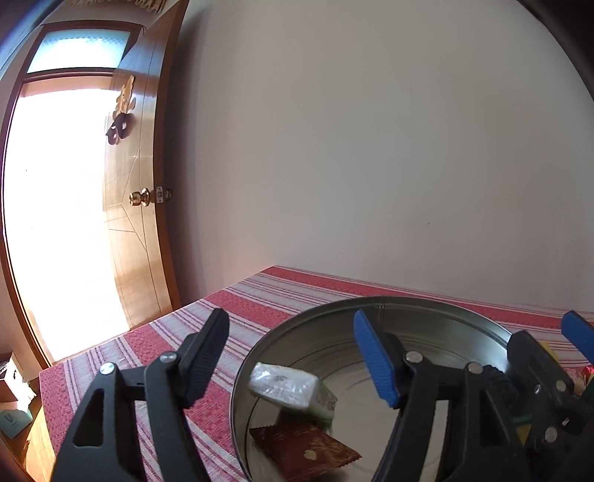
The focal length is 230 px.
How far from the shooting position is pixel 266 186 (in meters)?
0.574

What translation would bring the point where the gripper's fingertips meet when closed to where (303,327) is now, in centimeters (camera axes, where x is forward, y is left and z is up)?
(10.3, -1.4, -4.3)

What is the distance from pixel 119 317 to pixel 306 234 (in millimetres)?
1428

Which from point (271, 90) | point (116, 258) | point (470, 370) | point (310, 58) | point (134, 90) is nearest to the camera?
point (470, 370)

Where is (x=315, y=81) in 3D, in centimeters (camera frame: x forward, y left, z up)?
(42.5, -5.8, 41.0)

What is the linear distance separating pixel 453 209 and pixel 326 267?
1.039 feet

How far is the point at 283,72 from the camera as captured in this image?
0.457m

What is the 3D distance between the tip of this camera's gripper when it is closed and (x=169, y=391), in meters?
0.085

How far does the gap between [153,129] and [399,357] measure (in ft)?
2.792

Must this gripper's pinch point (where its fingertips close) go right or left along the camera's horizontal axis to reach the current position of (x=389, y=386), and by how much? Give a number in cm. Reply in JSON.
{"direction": "right", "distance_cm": 3.6}

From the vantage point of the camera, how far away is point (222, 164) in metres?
0.638

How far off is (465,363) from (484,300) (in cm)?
26.5

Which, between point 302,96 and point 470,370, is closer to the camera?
point 470,370

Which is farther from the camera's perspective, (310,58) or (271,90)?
(271,90)

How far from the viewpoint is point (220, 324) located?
100 mm

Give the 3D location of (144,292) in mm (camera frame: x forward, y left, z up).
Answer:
(876, 661, -173)

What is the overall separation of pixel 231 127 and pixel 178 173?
0.322 metres

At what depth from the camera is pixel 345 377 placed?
8.45 inches

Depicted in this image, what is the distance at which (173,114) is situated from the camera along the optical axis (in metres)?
0.725

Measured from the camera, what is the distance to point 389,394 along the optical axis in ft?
0.213

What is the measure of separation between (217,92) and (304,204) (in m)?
0.498

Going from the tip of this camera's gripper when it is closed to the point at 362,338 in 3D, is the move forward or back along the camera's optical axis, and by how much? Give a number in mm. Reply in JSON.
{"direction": "back", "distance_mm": 27}

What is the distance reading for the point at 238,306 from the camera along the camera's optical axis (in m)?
0.395

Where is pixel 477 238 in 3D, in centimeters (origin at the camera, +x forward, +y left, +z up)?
(33.5, -36.3, 3.2)

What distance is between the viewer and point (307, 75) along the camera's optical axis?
0.429 metres

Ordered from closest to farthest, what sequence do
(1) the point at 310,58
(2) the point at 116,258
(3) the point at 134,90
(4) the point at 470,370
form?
(4) the point at 470,370
(1) the point at 310,58
(3) the point at 134,90
(2) the point at 116,258

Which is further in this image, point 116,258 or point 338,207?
point 116,258
